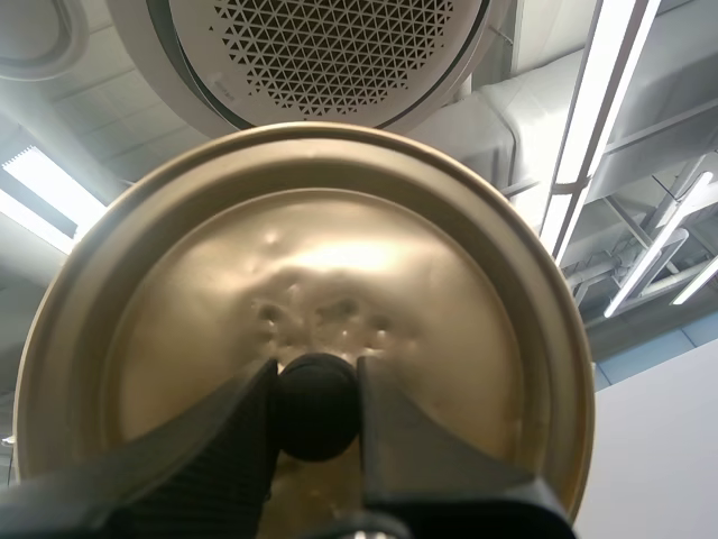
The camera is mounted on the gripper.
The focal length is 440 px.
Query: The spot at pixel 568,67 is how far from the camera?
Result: 184.0 cm
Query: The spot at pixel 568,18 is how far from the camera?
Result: 170.9 cm
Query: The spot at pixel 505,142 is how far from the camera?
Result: 171.6 cm
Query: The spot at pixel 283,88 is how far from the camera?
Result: 100.2 cm
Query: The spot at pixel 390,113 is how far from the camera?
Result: 119.5 cm
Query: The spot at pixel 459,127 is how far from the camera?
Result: 178.8 cm
